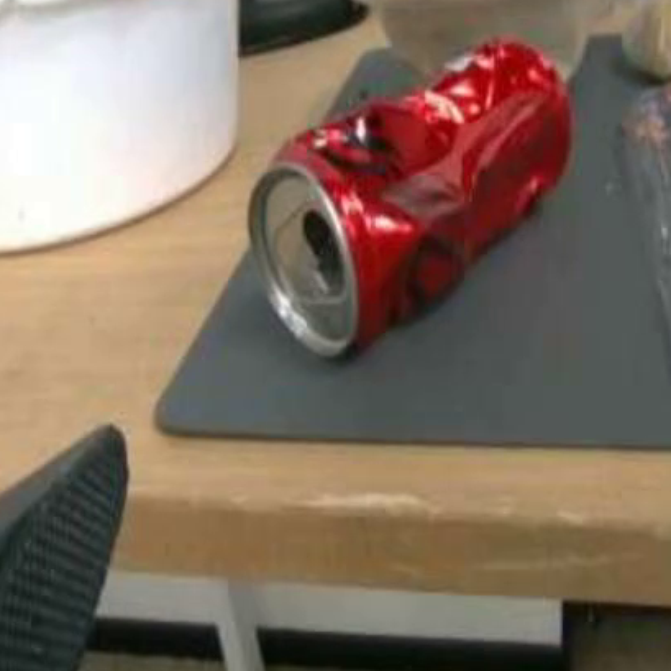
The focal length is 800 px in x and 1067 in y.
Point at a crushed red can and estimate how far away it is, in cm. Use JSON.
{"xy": [371, 212], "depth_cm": 26.6}
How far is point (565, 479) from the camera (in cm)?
23.5
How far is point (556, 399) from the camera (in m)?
0.261
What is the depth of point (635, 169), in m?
0.373
